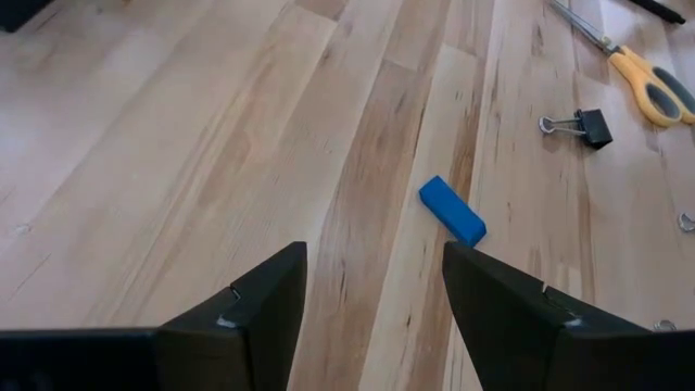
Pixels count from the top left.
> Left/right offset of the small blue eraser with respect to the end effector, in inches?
2.5 right
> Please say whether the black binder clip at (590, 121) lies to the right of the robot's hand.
Yep
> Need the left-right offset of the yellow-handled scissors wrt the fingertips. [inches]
12.0 right
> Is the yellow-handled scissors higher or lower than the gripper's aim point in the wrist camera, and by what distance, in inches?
1.2 up
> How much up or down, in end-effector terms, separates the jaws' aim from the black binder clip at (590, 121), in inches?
0.6 up
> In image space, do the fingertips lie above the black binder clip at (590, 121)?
Nope
